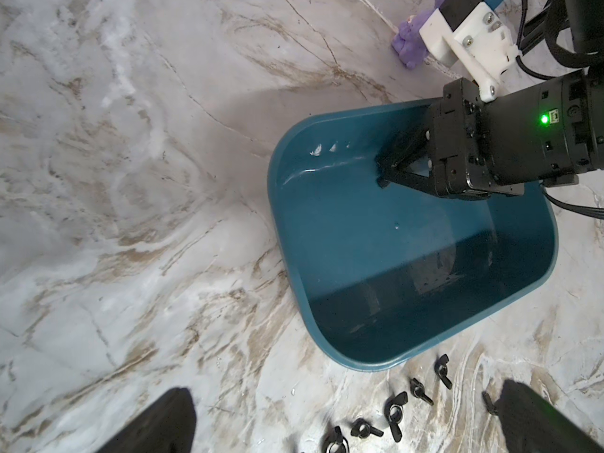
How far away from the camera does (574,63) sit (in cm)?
14.0

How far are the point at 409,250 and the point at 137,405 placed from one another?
0.227 metres

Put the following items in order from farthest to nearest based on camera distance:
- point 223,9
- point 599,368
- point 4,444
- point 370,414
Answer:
point 599,368 → point 223,9 → point 370,414 → point 4,444

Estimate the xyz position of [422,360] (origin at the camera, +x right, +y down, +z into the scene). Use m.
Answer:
(0.108, 0.111, 0.270)

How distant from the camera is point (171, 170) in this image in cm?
25.1

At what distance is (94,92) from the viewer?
0.248 metres

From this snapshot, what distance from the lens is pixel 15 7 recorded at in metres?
0.247

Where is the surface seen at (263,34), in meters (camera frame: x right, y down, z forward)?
(-0.032, -0.160, 0.289)

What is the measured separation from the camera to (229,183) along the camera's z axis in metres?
0.259

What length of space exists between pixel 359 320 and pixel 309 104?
0.597ft

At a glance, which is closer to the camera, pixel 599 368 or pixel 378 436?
pixel 378 436

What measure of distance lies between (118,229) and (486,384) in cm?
33.1

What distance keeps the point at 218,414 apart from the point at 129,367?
6.4 cm

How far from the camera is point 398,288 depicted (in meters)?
0.272

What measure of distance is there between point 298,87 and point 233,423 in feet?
0.835

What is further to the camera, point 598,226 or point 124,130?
point 598,226

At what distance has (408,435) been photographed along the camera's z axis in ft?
0.840

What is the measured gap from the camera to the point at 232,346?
0.783 feet

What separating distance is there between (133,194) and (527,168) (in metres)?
0.259

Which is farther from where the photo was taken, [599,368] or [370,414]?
[599,368]

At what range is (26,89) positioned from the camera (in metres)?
0.239

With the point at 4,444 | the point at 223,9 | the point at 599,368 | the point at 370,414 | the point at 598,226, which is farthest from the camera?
the point at 598,226

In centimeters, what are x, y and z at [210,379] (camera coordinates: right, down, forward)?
(-6.0, 9.8, 23.2)
